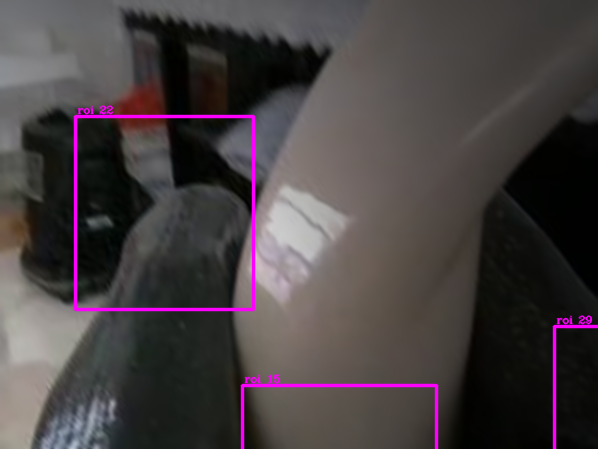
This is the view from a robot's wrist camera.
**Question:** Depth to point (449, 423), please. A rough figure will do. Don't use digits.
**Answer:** six centimetres

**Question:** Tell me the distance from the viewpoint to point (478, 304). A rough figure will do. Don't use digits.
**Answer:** seven centimetres

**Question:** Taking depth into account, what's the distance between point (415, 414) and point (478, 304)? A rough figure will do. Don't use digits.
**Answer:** one centimetre

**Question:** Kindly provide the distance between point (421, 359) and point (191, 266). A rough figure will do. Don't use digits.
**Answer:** two centimetres

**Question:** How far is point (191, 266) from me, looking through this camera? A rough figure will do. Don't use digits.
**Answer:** seven centimetres

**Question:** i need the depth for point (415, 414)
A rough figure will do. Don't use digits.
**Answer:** six centimetres

